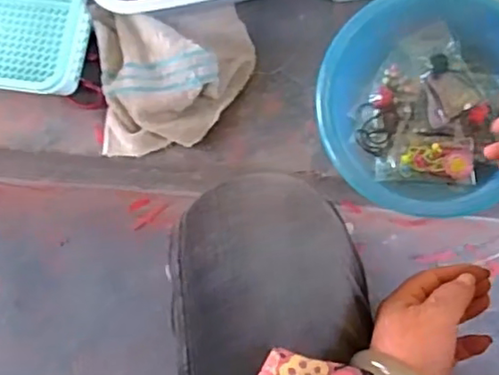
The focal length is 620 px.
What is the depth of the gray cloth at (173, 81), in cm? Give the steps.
Edges: (100, 66), (255, 66)
Physical size ≈ 16.7 cm
Apparent size = 255 - 100 = 155 px
Depth = focal length * physical size / apparent size = 620 * 16.7 / 155 = 66.8 cm
